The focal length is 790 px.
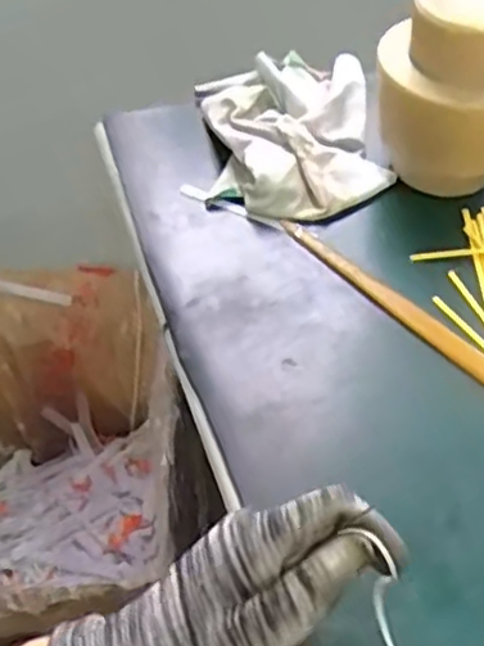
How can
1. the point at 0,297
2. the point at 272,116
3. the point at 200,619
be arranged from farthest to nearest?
the point at 0,297 → the point at 272,116 → the point at 200,619

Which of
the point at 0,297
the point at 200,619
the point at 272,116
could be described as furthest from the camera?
the point at 0,297

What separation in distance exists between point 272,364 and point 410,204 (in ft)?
0.587

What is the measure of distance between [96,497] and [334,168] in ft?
1.974

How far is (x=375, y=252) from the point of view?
1.847ft

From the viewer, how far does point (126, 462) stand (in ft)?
3.496

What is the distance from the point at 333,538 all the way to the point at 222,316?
243 mm

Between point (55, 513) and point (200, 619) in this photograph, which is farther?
point (55, 513)

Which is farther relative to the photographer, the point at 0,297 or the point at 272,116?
the point at 0,297

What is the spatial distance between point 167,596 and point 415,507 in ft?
0.539

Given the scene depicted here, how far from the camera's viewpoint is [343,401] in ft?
1.548

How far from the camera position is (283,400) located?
1.573 ft

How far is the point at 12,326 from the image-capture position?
986 millimetres

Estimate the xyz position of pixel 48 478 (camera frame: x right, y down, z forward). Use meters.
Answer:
(-0.247, 0.206, 1.064)

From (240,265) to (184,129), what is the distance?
0.496 feet

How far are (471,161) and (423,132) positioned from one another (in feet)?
0.137

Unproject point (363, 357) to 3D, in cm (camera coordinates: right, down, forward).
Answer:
(7.7, 2.2, 49.6)

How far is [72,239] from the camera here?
1.685 metres

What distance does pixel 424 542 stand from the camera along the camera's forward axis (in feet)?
1.330

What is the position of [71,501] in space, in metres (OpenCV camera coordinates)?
(-0.214, 0.230, 1.032)

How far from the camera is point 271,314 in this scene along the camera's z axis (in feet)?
1.729

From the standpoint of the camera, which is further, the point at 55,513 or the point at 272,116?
the point at 55,513

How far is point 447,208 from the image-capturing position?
586 mm
